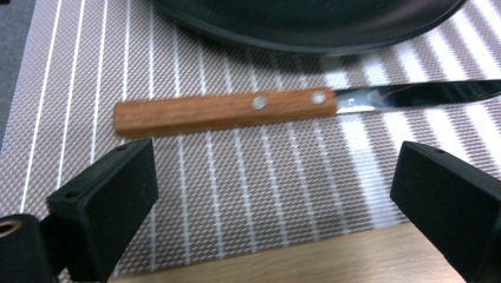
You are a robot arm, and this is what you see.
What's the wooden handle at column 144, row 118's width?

15 mm.

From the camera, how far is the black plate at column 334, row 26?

132 mm.

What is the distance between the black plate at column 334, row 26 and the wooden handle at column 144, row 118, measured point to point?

104 mm.

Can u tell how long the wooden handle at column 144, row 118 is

97 mm.

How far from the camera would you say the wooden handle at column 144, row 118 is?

106 mm.

